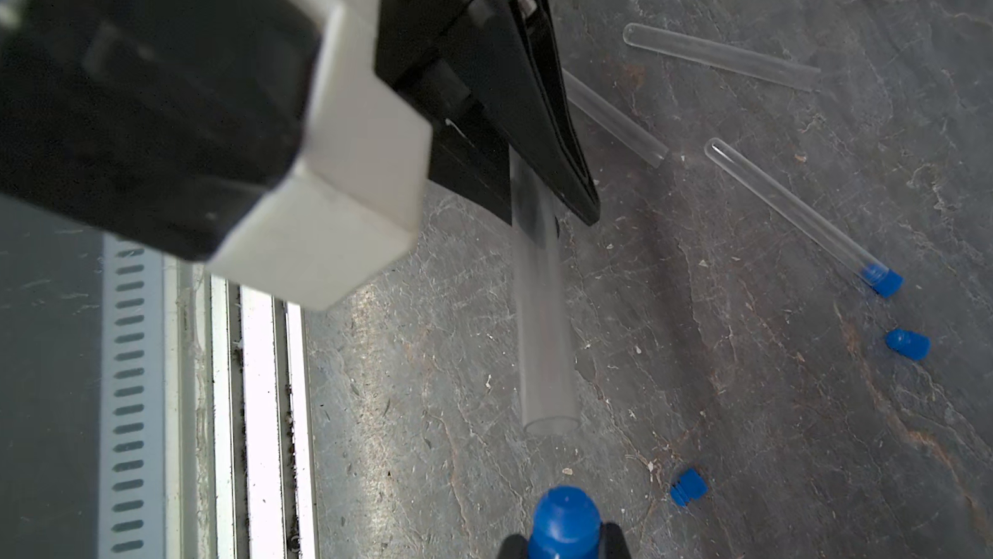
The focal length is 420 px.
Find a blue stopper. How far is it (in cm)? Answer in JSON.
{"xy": [561, 551], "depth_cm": 8.7}
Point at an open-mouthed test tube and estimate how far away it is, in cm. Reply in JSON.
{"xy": [620, 126], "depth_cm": 32.1}
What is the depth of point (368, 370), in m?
0.28
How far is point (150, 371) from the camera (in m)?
0.28
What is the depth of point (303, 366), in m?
0.28
